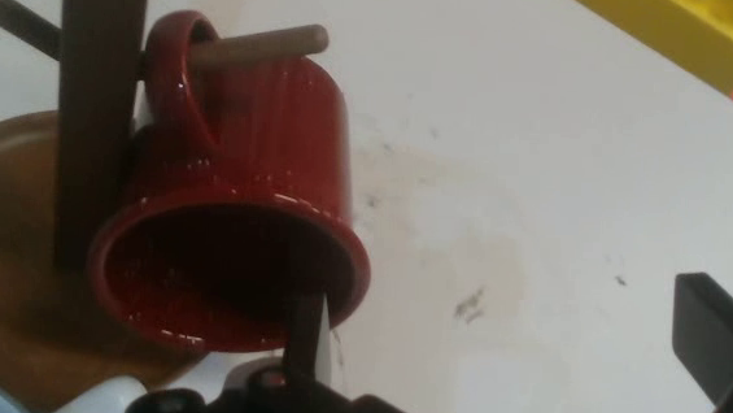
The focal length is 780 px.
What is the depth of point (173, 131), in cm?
26.3
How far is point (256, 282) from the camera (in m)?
0.336
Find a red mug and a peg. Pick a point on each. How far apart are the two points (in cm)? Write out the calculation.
Red mug: pixel (244, 188), depth ≈ 25.4 cm
Peg: pixel (264, 46), depth ≈ 25.4 cm
Difference in the image plane ≈ 4.7 cm
Depth difference = 25.4 − 25.4 = 0.0 cm
Total distance = √(difference in the image plane² + depth difference²) = √(4.7² + 0.0²) = 4.7 cm
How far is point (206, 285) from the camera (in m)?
0.332
